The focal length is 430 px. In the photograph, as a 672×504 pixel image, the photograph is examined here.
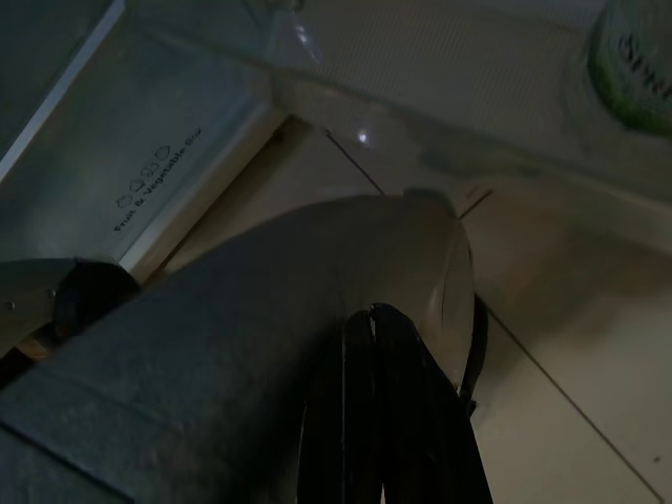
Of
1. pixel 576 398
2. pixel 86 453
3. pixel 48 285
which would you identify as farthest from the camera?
pixel 576 398

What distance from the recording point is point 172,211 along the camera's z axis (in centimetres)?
55.2

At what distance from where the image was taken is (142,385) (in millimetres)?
76

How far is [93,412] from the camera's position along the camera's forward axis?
0.072m

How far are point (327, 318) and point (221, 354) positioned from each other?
2.8 centimetres

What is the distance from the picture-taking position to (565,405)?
490mm

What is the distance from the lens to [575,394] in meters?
0.485

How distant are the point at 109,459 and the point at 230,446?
0.019 metres

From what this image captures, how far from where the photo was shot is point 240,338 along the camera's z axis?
3.41 inches

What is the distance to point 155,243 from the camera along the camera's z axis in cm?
55.9

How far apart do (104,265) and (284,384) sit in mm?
379

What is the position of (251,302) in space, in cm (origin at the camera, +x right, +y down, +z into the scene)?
(-1.9, 1.3, 9.5)

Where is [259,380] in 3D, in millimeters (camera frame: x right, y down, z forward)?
(-15, 26, 82)

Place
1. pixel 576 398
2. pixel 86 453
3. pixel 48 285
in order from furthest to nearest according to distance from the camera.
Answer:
pixel 576 398 → pixel 48 285 → pixel 86 453

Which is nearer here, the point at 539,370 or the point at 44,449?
the point at 44,449

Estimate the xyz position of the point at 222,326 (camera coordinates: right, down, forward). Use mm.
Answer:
(-24, 16, 88)

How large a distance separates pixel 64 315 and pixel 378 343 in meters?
0.359

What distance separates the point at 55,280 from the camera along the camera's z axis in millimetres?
356

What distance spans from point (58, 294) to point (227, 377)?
0.350m

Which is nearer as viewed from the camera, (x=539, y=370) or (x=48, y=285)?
(x=48, y=285)

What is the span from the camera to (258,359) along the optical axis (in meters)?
0.085

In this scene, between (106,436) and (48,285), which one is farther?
(48,285)
